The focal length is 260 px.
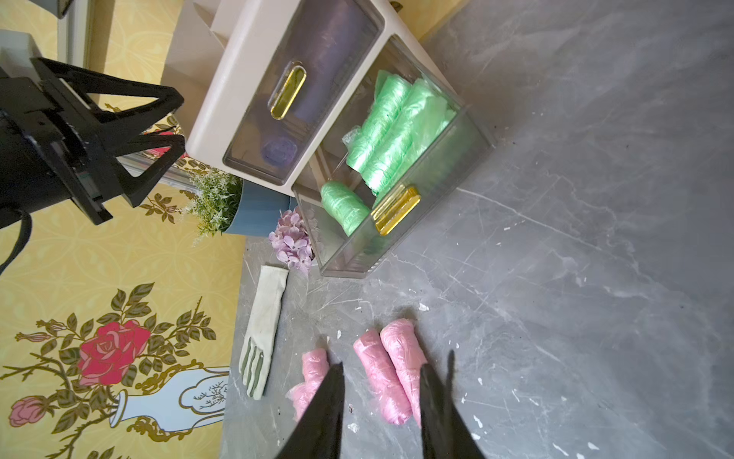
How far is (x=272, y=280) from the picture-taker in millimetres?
594

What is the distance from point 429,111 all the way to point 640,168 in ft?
0.601

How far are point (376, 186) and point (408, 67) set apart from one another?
0.377 ft

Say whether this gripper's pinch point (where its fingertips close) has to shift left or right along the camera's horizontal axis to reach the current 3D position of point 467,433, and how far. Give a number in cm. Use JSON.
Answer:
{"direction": "right", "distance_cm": 2.2}

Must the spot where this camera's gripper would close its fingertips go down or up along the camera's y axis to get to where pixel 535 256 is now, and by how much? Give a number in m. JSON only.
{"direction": "up", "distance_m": 0.027}

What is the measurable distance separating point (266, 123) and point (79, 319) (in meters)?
0.693

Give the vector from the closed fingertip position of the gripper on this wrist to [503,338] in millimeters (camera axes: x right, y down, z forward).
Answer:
(128, 50, 164)

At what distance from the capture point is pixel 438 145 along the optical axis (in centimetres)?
19.2

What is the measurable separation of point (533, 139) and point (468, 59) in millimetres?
165

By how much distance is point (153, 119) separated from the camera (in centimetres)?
20.5

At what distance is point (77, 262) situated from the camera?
1.916 ft

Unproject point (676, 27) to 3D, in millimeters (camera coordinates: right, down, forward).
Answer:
(260, -165, 222)

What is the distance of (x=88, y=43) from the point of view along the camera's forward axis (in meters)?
0.440

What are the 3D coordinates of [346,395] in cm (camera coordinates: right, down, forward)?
(-4.2, 22.6, 38.0)

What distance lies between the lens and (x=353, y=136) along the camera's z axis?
290 mm

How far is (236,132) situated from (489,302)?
0.296 meters

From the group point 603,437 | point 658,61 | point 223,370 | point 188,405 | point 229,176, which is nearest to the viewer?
point 603,437

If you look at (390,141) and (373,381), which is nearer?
(390,141)

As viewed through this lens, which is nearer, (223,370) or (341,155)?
(341,155)

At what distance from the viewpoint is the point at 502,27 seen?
34.2cm

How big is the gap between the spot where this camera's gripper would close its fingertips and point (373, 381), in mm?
252

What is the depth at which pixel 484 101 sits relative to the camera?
33.4 centimetres

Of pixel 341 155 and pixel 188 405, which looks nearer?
pixel 341 155

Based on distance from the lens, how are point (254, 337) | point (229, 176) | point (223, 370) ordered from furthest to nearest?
point (223, 370)
point (254, 337)
point (229, 176)

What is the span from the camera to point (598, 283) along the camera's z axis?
0.721ft

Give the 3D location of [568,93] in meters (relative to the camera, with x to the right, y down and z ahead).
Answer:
(0.202, -0.134, 0.269)

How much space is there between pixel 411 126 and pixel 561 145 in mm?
157
